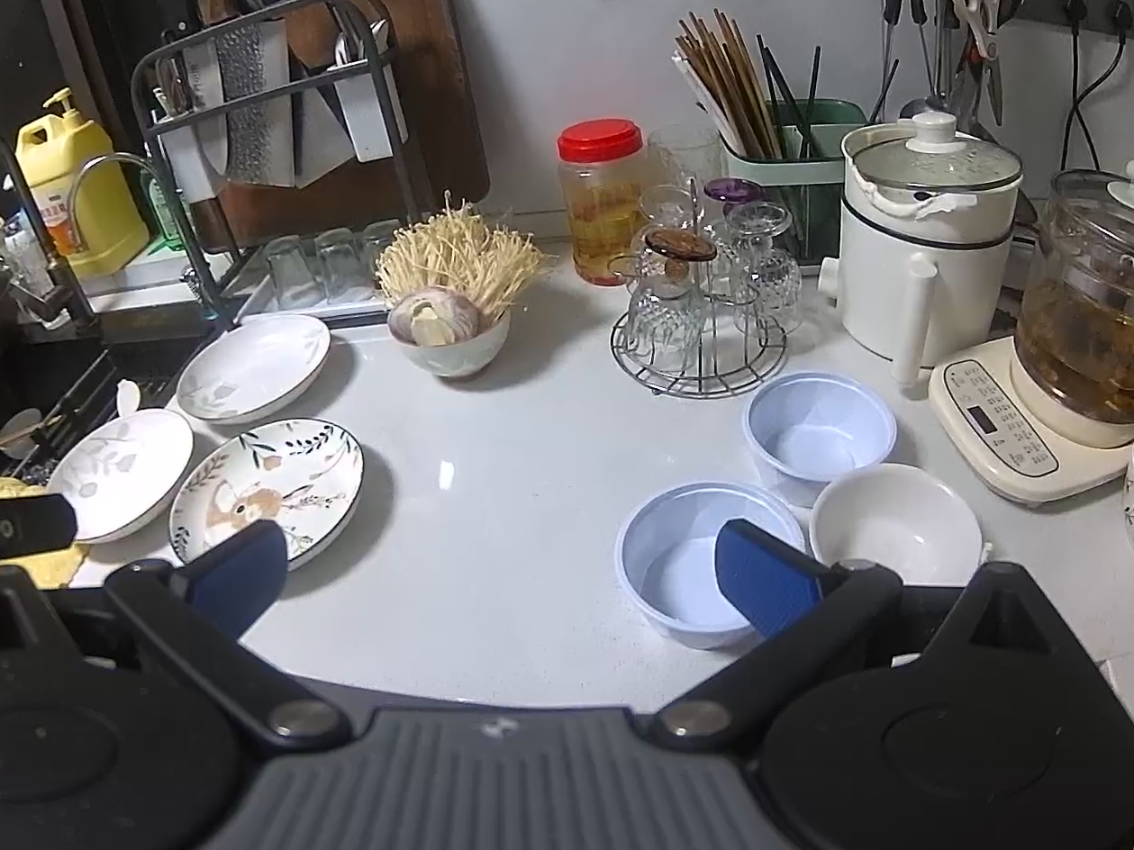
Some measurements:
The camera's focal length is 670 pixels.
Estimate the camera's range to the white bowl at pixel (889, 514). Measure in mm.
395 mm.
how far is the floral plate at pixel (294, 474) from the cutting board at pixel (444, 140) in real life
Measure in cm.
40 cm.
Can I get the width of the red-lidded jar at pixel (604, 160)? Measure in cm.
8 cm.
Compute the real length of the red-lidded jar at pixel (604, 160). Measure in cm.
18 cm.
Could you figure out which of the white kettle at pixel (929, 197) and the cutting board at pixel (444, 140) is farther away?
The cutting board.
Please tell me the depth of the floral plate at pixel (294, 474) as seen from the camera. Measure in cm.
57 cm.
